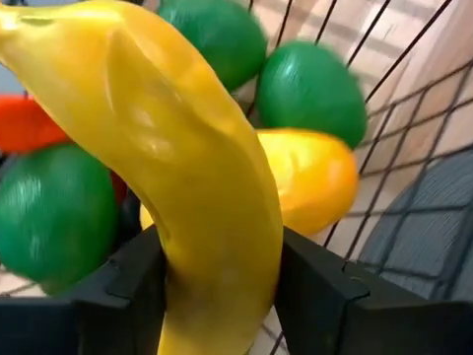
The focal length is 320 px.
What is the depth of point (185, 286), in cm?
8.3
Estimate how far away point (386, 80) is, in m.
0.257
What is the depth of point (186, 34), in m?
0.202
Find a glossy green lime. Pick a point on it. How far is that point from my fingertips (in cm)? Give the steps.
Where the fingertips would meet: pixel (222, 235), depth: about 11.0 cm
Glossy green lime: pixel (310, 99), depth: about 19.6 cm
Forward = object depth - fingertip depth = 19.6 - 11.0 = 8.6 cm
Right of the fingertips: about 6.3 cm
Down from the fingertips: about -6.9 cm
Distance = sqrt(forward^2 + right^2 + down^2) = sqrt(8.6^2 + 6.3^2 + (-6.9)^2) = 12.7 cm
